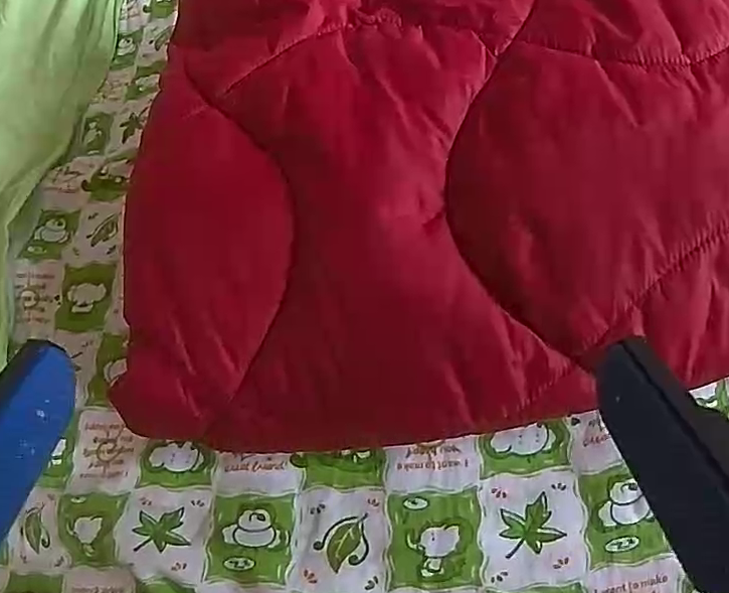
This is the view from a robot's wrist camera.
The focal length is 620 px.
The z-distance from the camera to pixel (32,514) is 27.5 centimeters.
The Euclidean distance from pixel (162,21) to pixel (207,264) measures 31.5 centimeters.
Seen from the camera, pixel (162,21) lies at a depth of 44.9 centimeters.
Pixel (32,514) and pixel (28,266) sit about 15.6 centimeters from each other.
Looking through the camera, pixel (207,264) is about 23.5 centimeters away.
The distance of pixel (611,512) from pixel (640,210) is about 12.5 centimeters.
